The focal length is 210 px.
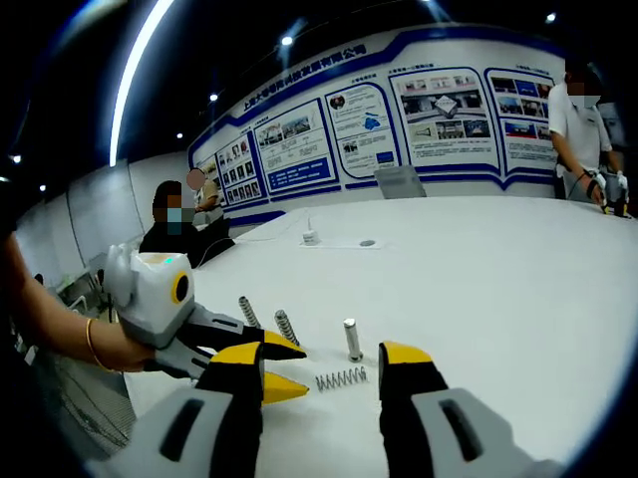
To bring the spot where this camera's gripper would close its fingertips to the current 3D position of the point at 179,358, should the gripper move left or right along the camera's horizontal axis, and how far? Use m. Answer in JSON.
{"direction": "left", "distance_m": 0.118}

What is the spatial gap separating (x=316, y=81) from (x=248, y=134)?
138.2cm

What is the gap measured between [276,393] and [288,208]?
3.011 metres

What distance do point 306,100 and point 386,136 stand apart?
1095 mm

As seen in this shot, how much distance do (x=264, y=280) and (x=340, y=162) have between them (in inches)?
84.03

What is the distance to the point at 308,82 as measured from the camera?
1966 millimetres

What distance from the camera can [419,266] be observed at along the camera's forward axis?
0.370m

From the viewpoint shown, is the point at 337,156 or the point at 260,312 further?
the point at 337,156

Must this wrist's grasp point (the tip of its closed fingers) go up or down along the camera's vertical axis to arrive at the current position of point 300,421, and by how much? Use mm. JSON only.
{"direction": "down", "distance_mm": 105}

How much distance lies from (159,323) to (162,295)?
2.2 centimetres

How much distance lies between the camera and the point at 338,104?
1.955 m

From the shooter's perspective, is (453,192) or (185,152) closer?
(453,192)

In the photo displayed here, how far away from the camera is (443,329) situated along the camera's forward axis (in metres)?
0.214

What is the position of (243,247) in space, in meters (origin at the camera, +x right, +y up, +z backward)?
(-0.308, -0.005, -0.777)

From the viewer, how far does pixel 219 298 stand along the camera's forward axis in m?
0.420

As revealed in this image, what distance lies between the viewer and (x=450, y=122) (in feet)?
4.851

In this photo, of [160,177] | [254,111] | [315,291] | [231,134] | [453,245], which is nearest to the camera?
[315,291]

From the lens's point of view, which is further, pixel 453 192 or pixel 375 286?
pixel 453 192

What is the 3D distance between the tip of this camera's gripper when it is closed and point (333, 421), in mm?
101

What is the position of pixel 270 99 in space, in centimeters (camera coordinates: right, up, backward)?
(-72.3, 203.8, -231.4)

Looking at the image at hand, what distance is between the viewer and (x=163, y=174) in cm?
352.8

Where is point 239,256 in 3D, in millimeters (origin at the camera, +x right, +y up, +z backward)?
(-284, -35, -676)

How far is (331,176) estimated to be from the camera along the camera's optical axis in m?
2.437

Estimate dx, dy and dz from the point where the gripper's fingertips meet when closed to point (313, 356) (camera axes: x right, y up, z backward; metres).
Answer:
(-0.015, -0.073, -0.106)

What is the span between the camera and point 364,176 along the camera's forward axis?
2226 millimetres

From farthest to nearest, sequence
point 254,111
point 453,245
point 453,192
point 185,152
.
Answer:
point 185,152 > point 254,111 > point 453,192 > point 453,245

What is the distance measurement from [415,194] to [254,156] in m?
2.478
